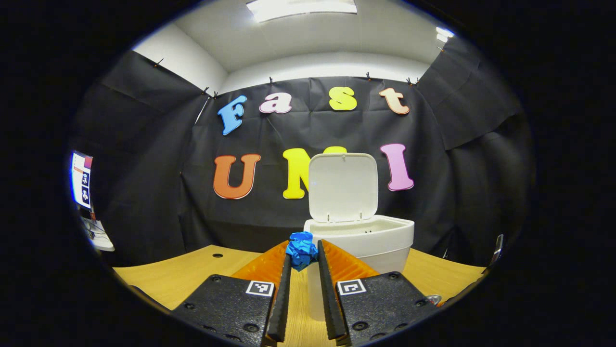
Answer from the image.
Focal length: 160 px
what depth is the spot at pixel (x=189, y=96) at
Answer: Around 739 millimetres.
I want to know how far the blue crumpled paper at (x=301, y=249) is from the camera.
Answer: Maybe 122 millimetres.
I wonder if the spot at pixel (x=397, y=77) is further away from the camera than the open garbage bin at (x=365, y=241). Yes or no?
Answer: yes
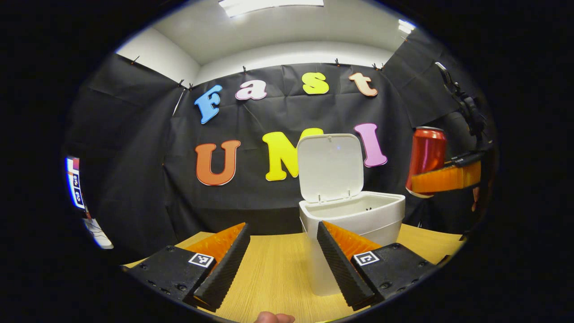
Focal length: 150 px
what depth is the spot at pixel (x=314, y=186) at
Answer: Around 360 millimetres.
I want to know how far the white desktop bin at (x=354, y=216) is from the camera.
Answer: Maybe 173 millimetres.
I wonder if the spot at pixel (x=222, y=254) is further away from the camera than the spot at pixel (x=163, y=168). Yes or no?
Answer: no
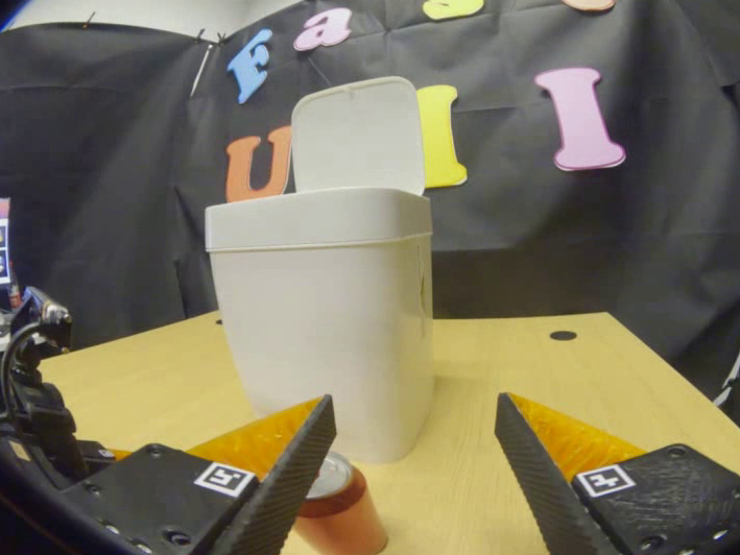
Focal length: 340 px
what depth is the spot at pixel (x=366, y=303) at
Answer: Around 255 millimetres.
I want to know how far the spot at pixel (x=185, y=385) is from the camera.
Answer: Maybe 475 millimetres.
I wonder if the spot at pixel (x=476, y=151) is further away from the camera than the spot at pixel (x=147, y=224). Yes or no?
Answer: no
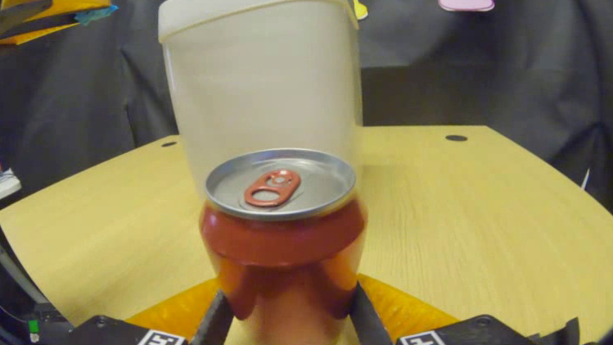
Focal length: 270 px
what depth is the table at (x=488, y=228) at
Answer: Around 223 millimetres.
I want to know how far the red pop can at (x=282, y=244) is from the camera.
Answer: Maybe 76 millimetres.
I wonder if the spot at pixel (x=462, y=110) is further away from the camera than the spot at pixel (x=170, y=75). Yes or no?
Answer: yes
